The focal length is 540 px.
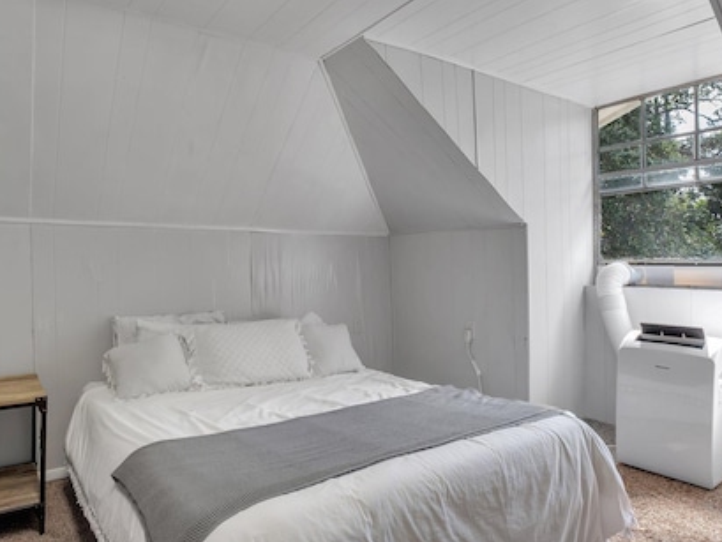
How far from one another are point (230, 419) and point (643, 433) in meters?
2.25

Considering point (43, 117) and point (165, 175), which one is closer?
point (43, 117)

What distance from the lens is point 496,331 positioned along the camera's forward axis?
11.7 ft

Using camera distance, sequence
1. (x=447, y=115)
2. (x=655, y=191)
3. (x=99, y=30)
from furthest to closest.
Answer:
(x=655, y=191)
(x=447, y=115)
(x=99, y=30)

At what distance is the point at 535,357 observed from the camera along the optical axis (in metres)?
3.40

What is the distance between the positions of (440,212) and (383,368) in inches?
55.5

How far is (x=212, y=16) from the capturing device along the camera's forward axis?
7.48ft

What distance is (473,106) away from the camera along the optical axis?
3007 millimetres

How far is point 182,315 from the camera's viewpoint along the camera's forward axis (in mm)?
3307

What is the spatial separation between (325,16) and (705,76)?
2.31 meters

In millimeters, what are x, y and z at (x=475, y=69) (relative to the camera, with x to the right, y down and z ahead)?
(646, -1139, 3003)

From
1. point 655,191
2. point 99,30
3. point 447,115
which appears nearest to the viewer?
point 99,30

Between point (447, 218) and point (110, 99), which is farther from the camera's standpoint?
point (447, 218)

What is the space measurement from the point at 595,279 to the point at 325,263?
1886 mm

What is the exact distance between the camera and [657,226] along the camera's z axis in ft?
11.6

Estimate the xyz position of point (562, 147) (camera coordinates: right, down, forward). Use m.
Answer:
(1.33, -0.83, 3.57)

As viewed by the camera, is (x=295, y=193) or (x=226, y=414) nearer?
(x=226, y=414)

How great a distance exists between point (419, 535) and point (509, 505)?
1.31 ft

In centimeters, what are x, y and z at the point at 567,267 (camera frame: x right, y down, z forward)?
(137, -3, 361)

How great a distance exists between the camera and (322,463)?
5.78ft

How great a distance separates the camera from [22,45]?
7.06 ft

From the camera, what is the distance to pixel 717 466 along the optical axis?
2861 mm

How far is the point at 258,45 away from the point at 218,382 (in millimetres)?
1740
